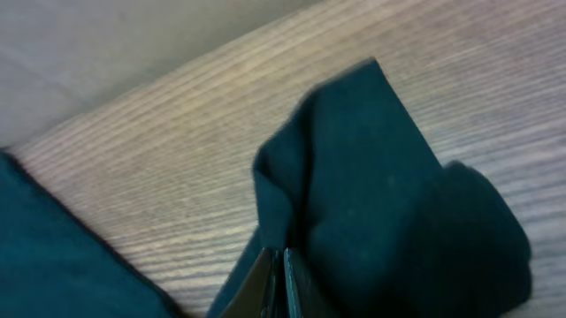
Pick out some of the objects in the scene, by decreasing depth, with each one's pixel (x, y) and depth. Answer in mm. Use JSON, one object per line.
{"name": "dark teal cloth", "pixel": [51, 265], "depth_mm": 182}
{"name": "dark teal cloth", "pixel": [349, 182], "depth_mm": 133}

